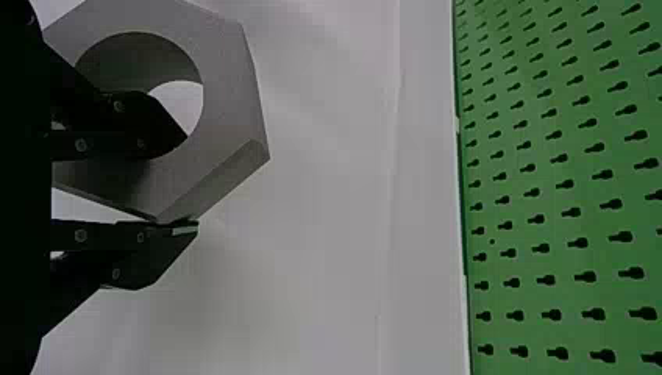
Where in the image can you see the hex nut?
[231, 94]

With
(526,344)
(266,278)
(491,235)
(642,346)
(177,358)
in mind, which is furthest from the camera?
(491,235)

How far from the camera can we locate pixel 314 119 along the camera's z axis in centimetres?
45.6

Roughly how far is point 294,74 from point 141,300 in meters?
0.326

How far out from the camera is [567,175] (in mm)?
550

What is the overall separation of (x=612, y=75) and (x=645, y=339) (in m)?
0.424

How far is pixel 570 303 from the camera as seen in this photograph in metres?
0.476

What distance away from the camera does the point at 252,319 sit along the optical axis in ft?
1.042

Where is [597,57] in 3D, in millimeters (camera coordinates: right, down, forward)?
(478, -242, 602)

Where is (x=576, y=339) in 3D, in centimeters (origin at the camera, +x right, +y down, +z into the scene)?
(32.7, 20.0, 44.7)

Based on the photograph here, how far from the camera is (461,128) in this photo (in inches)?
30.50

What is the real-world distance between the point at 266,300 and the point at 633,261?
0.481m

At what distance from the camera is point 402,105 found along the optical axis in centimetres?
62.3

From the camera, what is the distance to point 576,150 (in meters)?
0.556

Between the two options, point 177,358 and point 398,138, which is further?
point 398,138

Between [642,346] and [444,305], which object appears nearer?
[642,346]

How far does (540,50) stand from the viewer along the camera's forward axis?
699 millimetres

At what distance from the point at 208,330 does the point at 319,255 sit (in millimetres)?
146
